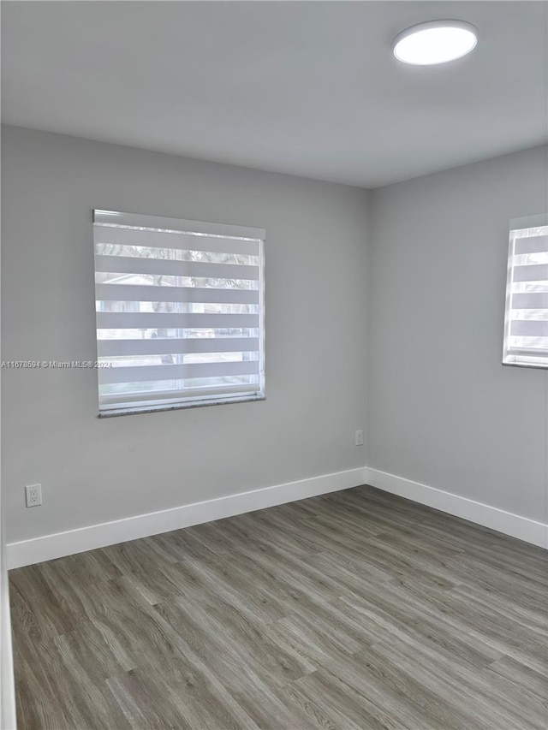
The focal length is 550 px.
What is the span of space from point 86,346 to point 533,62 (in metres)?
2.56

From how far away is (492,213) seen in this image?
3.49 m

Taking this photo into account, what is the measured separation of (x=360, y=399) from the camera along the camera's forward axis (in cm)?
447

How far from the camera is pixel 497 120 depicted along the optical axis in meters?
2.73

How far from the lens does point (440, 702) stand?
202cm

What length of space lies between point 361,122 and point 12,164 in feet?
6.00

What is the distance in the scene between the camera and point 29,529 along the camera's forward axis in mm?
3055

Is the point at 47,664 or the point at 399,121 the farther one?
the point at 399,121

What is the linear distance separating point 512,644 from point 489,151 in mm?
2680

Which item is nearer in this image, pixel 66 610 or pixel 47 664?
pixel 47 664

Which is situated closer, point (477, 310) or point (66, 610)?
point (66, 610)

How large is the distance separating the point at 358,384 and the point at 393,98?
2.40 metres

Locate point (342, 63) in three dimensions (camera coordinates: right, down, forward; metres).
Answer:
(0.26, -1.17, 2.12)

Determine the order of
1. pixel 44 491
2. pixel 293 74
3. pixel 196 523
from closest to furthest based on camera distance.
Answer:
1. pixel 293 74
2. pixel 44 491
3. pixel 196 523

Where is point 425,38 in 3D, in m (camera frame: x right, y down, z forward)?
(0.53, -1.16, 1.93)

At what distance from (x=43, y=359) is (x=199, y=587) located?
1501 mm

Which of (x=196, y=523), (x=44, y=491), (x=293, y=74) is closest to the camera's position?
(x=293, y=74)

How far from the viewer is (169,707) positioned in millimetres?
1983

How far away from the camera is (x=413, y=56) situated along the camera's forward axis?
2029mm

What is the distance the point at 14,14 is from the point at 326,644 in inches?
104

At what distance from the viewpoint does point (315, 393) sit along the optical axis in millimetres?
4184

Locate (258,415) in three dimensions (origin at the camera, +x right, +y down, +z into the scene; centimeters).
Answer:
(-11, 36, 389)

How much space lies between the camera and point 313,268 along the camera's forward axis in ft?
13.4
